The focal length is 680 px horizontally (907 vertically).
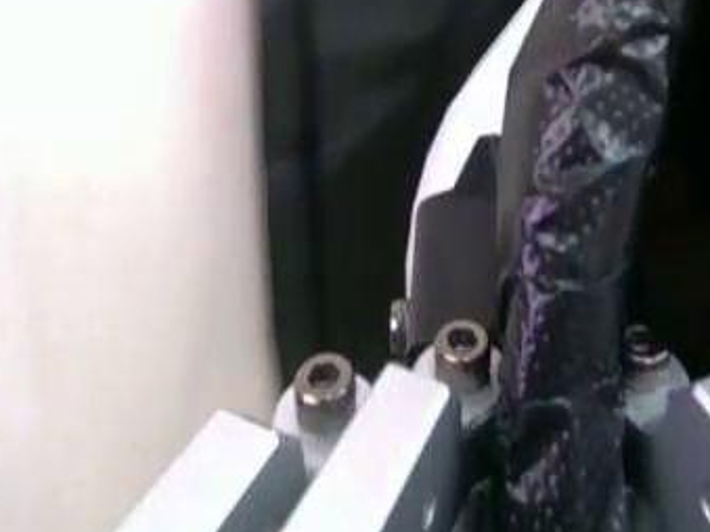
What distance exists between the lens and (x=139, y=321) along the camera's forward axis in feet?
1.22

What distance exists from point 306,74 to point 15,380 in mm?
181

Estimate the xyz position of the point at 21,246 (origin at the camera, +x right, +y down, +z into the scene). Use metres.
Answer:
(-0.151, -0.008, 0.337)

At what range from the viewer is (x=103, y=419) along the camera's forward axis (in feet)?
1.27

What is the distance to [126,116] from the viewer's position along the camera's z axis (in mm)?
331

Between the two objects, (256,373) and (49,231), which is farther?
(256,373)

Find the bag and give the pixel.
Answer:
(570, 277)

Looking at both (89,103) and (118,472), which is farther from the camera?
(118,472)

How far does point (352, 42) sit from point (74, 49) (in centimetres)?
12.2

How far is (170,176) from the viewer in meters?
0.35

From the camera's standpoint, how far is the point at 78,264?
0.35m

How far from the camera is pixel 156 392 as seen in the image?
392 mm

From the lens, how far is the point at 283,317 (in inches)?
14.58

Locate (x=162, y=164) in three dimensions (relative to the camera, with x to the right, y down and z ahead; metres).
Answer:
(-0.092, -0.038, 0.346)

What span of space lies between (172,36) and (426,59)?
12.0cm

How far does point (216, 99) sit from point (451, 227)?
0.25m

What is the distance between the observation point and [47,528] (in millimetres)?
400
